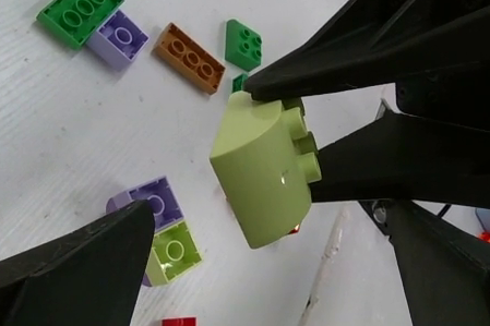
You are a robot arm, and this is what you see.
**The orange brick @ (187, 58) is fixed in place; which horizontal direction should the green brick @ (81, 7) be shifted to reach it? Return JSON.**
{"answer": "right"}

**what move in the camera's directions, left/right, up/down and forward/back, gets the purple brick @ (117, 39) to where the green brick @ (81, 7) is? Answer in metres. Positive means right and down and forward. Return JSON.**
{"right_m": -0.028, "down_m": -0.025, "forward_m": 0.003}

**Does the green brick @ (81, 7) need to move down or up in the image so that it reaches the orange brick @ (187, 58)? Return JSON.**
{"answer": "down"}

